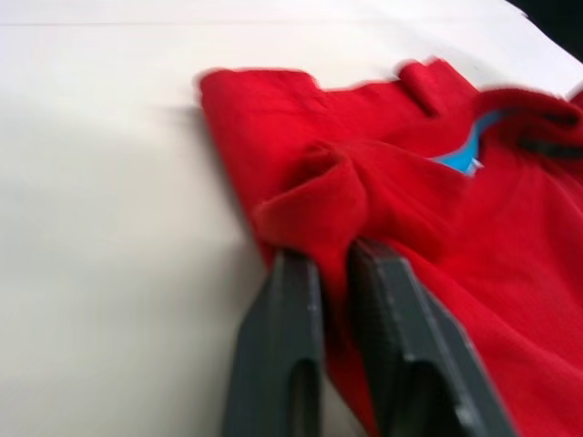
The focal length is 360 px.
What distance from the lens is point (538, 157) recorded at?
18.1cm

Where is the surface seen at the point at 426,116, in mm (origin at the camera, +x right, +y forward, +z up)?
(67, 177, 50)

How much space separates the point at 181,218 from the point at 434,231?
76 millimetres

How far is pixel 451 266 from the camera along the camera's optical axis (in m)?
0.115

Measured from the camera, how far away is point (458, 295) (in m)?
0.102

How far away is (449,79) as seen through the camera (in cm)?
20.1

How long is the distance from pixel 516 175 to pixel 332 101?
9.6 centimetres

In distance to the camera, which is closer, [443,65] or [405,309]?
[405,309]

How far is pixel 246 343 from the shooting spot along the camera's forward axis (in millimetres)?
62

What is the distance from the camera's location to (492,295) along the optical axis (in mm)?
114

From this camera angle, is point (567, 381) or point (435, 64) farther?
point (435, 64)

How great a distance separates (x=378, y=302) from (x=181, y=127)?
9.2cm

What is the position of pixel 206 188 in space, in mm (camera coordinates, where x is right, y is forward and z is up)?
(-26, 111, 9)

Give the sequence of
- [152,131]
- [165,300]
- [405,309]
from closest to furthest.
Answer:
[405,309] < [165,300] < [152,131]

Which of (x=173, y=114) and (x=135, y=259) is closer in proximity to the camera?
(x=135, y=259)

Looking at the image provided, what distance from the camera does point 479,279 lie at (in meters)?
0.117

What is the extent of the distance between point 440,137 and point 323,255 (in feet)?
0.359

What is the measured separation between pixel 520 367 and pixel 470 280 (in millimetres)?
29

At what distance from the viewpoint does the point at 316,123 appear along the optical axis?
0.441 feet

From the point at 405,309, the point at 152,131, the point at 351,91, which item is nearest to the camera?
the point at 405,309

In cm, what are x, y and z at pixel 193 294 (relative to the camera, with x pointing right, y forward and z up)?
(-2.4, 8.9, -1.9)

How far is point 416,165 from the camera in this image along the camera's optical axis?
0.386 feet

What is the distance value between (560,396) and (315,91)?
0.429 feet
